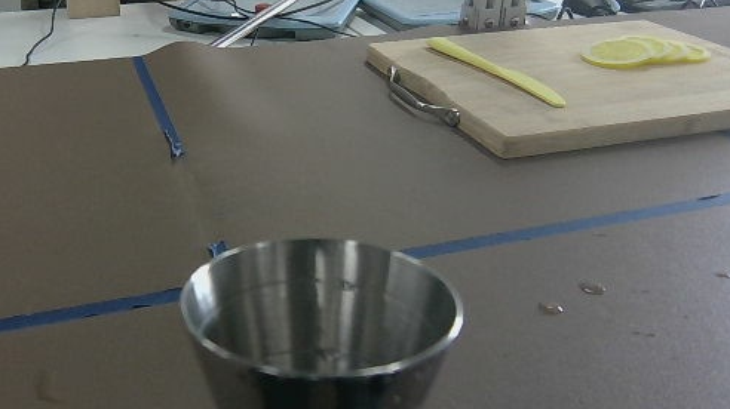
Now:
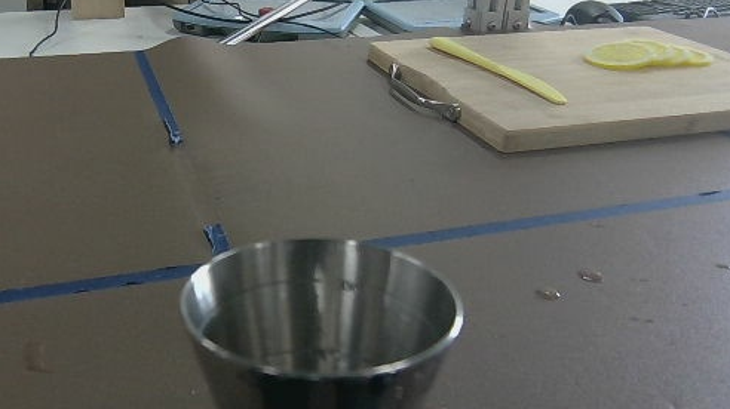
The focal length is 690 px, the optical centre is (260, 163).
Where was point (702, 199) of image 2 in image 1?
[701, 204]
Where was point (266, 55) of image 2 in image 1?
[264, 59]
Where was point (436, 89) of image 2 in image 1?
[436, 93]
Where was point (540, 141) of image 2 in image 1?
[540, 146]
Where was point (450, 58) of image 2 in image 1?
[448, 59]
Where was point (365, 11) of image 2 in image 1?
[361, 4]
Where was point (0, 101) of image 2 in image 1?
[0, 114]
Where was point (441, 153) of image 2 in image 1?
[441, 160]
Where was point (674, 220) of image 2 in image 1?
[674, 226]
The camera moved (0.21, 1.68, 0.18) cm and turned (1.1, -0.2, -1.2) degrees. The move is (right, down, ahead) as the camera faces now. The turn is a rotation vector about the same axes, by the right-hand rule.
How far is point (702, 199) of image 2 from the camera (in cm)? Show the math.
In image 1: (701, 204)
Lens distortion: small
With the camera's turn undone = (701, 204) rotated by (-1.1, 0.2, 1.2) degrees = (704, 227)
Parallax in y = 227 - 199 = 28 px
Pixels from centre = 227 - 163 = 64 px
Depth = (focal length * move down - pixels from centre * move ahead) / parallax = (690 * 1.68 - 64 * 0.18) / 28 = (1159.2 - 11.52) / 28 = 1147.68 / 28 = 41.0 cm
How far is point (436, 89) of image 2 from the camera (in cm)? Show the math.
In image 1: (436, 93)
Lens distortion: small
With the camera's turn undone = (436, 93) rotated by (-1.1, 0.2, 1.2) degrees = (440, 110)
Parallax in y = 110 - 89 = 21 px
Pixels from centre = 110 - 163 = -53 px
Depth = (focal length * move down - pixels from centre * move ahead) / parallax = (690 * 1.68 - (-53) * 0.18) / 21 = (1159.2 - (-9.54)) / 21 = 1168.74 / 21 = 55.7 cm
